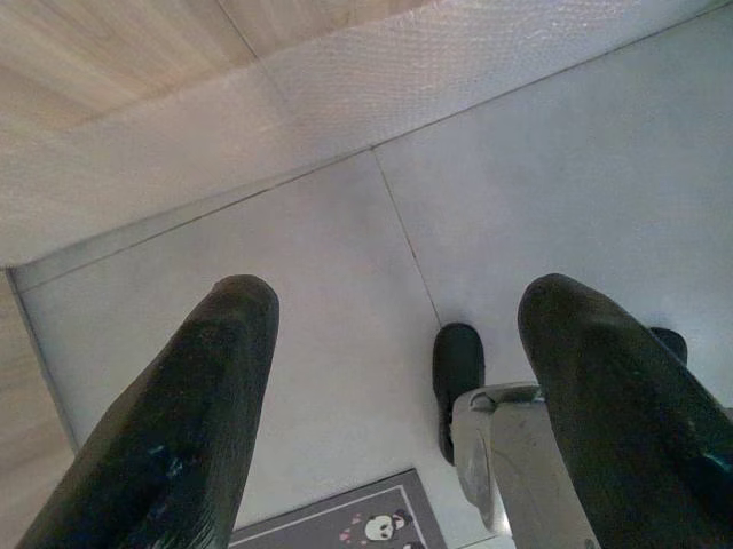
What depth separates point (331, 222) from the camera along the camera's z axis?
643 millimetres

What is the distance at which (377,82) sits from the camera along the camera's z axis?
468 millimetres

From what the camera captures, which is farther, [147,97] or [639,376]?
[147,97]

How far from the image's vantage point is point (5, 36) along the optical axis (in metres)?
0.258

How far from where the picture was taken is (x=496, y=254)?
0.626 metres

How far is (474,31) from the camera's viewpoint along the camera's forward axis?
431mm

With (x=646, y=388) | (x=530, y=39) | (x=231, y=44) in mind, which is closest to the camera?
(x=646, y=388)

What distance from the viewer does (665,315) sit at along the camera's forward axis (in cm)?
60.9

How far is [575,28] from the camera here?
0.516 meters

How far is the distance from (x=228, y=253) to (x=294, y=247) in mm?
98

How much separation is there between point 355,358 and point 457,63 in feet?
1.308

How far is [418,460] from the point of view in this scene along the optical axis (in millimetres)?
642

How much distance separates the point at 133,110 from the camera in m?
0.369

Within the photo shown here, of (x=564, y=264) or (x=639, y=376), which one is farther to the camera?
(x=564, y=264)

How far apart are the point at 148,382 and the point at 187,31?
0.313 m

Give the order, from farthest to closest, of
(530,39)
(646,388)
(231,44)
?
(530,39) → (231,44) → (646,388)

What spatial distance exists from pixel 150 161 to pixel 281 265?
0.234m

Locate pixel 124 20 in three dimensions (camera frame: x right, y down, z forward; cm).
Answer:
(-14.9, -15.3, 27.7)

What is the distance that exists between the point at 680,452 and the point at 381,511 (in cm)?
68.1

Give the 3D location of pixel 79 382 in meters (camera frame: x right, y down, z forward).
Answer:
(-0.434, 0.168, 0.681)

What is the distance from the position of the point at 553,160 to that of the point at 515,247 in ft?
0.415

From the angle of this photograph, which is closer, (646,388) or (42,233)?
(646,388)

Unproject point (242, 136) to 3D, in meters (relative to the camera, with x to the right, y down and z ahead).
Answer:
(-0.134, -0.142, 0.483)
